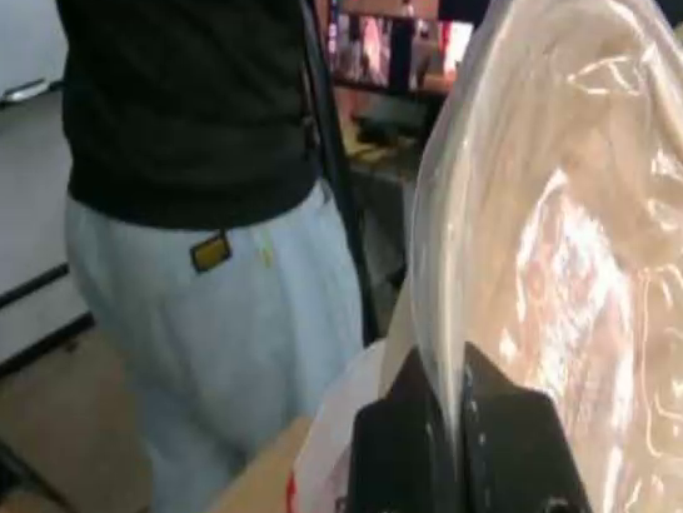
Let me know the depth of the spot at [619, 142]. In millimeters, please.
~189 mm

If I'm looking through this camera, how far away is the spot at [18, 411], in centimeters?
~218.3 cm

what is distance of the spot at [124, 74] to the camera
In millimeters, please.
~747 mm

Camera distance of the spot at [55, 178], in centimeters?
~230.6 cm

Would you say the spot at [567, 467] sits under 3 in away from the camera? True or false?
false

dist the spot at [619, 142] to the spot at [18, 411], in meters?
~2.378 m

